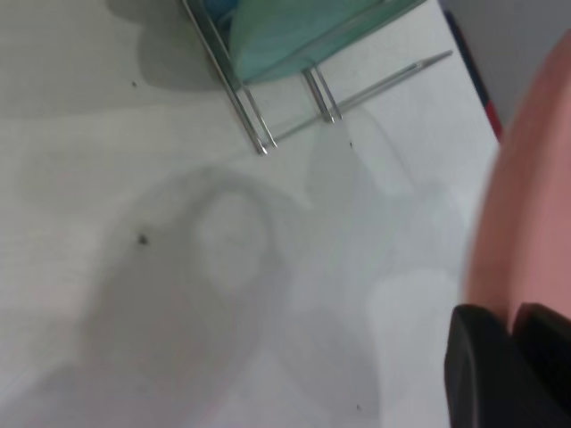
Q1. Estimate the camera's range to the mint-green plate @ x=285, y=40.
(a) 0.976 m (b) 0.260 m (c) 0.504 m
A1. b

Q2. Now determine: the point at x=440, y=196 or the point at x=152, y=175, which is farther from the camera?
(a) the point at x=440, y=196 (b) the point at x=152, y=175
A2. a

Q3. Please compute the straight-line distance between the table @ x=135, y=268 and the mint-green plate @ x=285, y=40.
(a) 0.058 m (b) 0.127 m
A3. b

